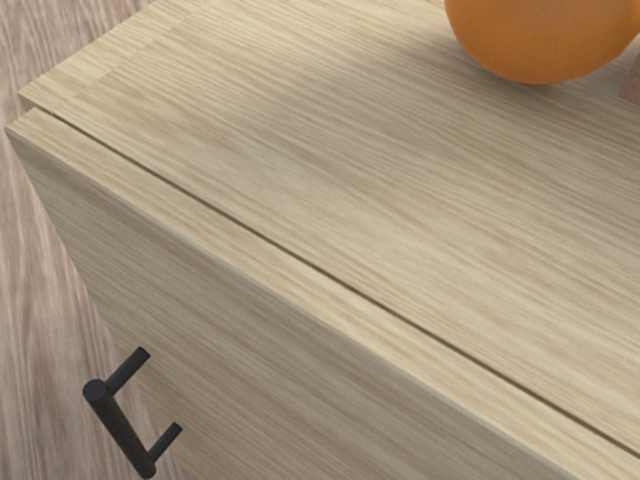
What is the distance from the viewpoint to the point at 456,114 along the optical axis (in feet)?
0.732

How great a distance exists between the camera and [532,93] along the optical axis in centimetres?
23.0

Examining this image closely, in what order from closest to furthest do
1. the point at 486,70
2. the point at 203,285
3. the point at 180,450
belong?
the point at 203,285
the point at 486,70
the point at 180,450

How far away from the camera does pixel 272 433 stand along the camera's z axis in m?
0.276

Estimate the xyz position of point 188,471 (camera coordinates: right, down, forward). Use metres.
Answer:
(-0.104, 0.184, 0.499)

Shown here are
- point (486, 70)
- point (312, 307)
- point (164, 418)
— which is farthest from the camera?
point (164, 418)

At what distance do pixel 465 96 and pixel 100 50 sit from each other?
0.139 m

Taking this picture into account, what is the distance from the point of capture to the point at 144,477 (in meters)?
0.380

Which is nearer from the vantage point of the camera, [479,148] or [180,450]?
[479,148]

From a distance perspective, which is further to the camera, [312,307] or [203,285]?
[203,285]

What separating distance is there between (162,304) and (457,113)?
132 millimetres

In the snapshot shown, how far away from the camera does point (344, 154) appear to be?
21.0cm

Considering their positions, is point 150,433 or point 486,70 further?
point 150,433

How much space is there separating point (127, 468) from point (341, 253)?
1.329 feet

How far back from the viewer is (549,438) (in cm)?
15.3

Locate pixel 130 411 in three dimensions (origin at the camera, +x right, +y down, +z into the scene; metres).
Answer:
(-0.162, 0.147, 0.538)

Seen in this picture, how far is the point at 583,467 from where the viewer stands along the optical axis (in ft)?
0.490

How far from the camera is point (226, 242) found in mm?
188

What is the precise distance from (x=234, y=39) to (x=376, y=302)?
0.424ft

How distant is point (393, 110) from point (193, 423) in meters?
0.228

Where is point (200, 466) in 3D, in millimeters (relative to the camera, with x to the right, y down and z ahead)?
(-85, 161, 449)

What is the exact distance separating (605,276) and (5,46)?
34.16 inches

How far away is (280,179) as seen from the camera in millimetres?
203
